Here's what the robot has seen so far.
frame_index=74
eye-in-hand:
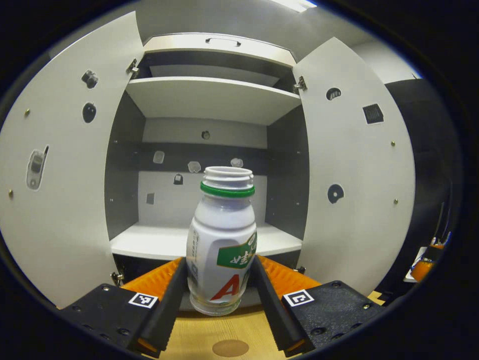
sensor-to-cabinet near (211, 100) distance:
16 inches.
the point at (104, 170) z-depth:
10 inches.
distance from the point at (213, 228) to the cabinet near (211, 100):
18 inches.
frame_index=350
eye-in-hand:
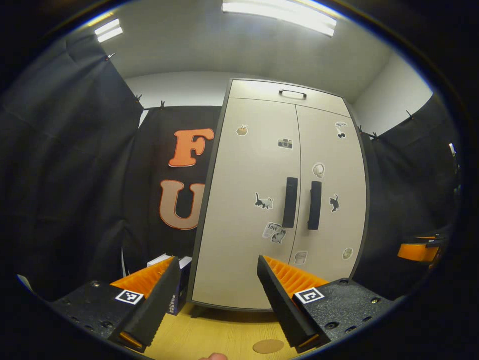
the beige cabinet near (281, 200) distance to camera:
17 inches.
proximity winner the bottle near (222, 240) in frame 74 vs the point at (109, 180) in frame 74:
The bottle near (222, 240) in frame 74.
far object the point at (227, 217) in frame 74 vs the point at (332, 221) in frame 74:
The point at (332, 221) in frame 74.
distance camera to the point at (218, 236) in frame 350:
16 inches.
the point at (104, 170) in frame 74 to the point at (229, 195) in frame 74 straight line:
13 inches.
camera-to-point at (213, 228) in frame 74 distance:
4 inches.
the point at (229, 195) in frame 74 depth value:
4 inches.
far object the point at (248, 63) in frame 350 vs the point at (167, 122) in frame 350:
The point at (248, 63) in frame 350.
